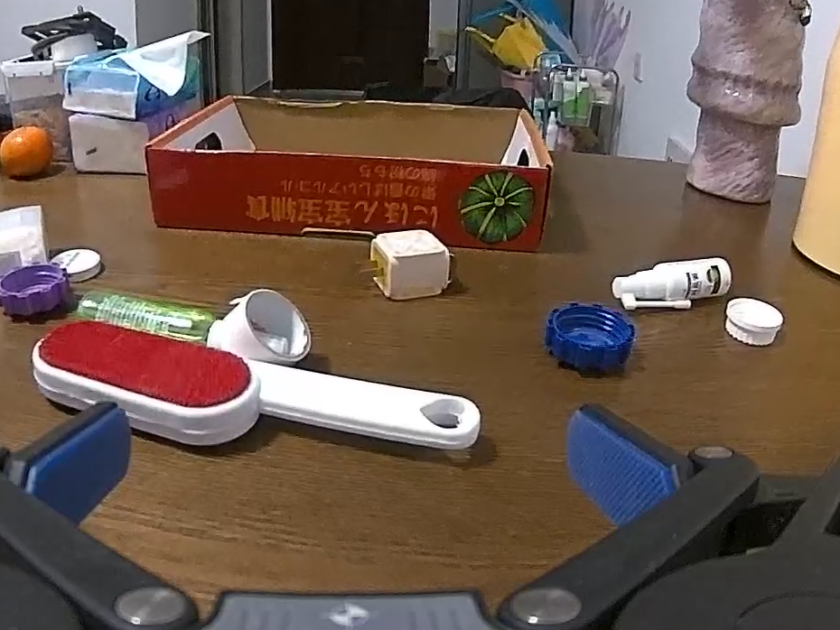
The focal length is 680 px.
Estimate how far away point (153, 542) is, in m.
0.25
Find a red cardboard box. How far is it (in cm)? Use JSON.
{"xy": [350, 214], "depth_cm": 53.2}
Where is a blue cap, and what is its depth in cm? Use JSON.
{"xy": [589, 336], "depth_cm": 36.9}
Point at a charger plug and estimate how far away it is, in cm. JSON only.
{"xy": [407, 263], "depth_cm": 44.1}
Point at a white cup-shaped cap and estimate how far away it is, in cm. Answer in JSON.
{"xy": [264, 321], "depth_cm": 35.9}
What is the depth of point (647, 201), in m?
0.65
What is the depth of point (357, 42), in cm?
487.5
